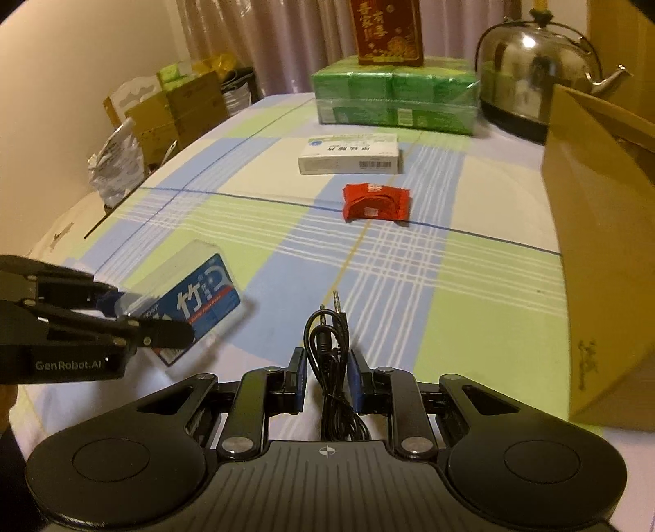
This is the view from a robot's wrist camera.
In a mirrored copy of the camera image, which side of the red packet located at (367, 200) would the steel kettle appear on: left or right? Answer: left
If the camera pans steadily, which direction, right or left, makes the steel kettle drop out of view soonest? Answer: left
